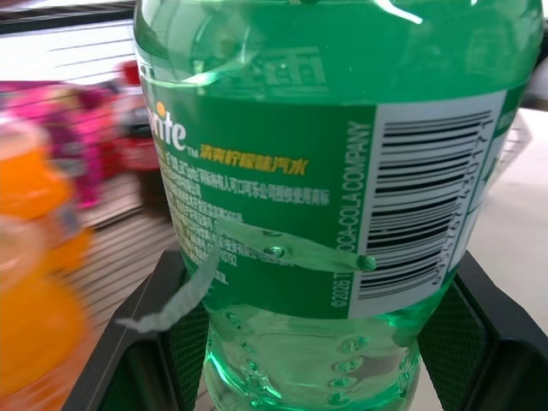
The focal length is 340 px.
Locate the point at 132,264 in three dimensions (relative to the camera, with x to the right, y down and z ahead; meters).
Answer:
(-0.130, 0.053, 0.312)

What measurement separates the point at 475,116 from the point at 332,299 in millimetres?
36

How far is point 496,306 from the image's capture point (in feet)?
0.201

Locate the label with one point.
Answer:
(343, 171)

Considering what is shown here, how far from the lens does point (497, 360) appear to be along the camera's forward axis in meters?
0.058

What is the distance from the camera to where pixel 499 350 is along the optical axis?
5.7 cm

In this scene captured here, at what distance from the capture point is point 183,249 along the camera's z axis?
0.213 feet

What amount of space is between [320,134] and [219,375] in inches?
2.41

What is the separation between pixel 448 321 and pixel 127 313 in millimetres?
62

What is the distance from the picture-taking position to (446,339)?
68 millimetres

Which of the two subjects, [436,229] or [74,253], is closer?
[436,229]

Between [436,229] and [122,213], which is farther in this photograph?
[122,213]

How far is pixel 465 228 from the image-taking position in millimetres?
58

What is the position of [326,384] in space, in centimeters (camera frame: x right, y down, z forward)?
(1.1, 3.5, 6.7)

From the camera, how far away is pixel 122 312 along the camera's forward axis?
0.063 meters

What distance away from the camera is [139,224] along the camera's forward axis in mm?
361

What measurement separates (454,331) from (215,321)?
1.86 inches

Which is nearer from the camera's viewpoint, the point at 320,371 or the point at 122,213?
the point at 320,371
